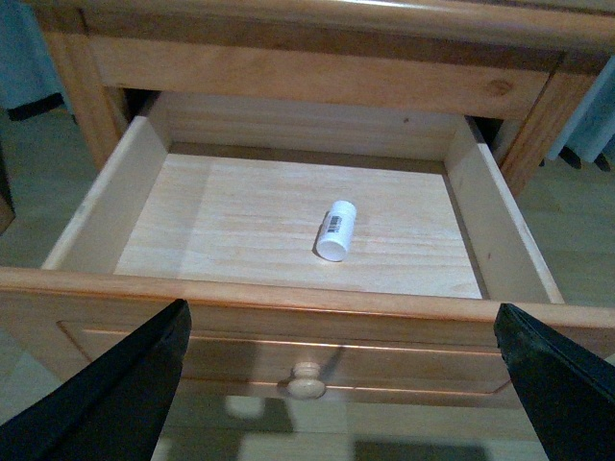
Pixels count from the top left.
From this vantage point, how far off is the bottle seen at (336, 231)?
0.348 m
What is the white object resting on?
It is lying on the pale wooden bottom of a drawer.
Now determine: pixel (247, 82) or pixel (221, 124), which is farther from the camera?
pixel (221, 124)
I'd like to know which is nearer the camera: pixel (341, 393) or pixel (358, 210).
pixel (341, 393)
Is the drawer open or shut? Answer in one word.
Open
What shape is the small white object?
It is a small cylinder.
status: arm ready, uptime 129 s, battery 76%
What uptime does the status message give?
129 s
